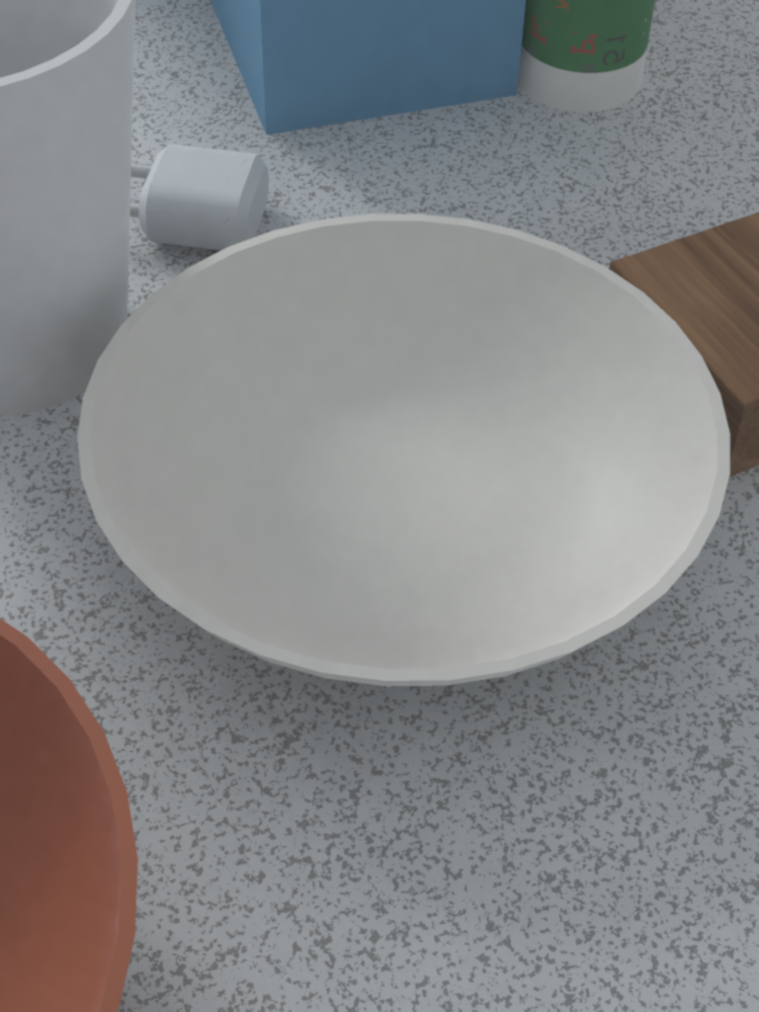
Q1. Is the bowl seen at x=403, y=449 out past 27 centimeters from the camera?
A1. yes

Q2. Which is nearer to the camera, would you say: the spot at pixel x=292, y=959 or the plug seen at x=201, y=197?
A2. spot at pixel x=292, y=959

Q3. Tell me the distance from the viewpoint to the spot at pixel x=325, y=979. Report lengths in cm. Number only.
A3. 32.0

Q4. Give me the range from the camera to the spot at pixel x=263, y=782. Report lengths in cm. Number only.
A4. 35.1

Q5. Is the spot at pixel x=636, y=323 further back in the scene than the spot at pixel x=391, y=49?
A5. no

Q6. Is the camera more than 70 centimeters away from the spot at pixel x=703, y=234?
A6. no

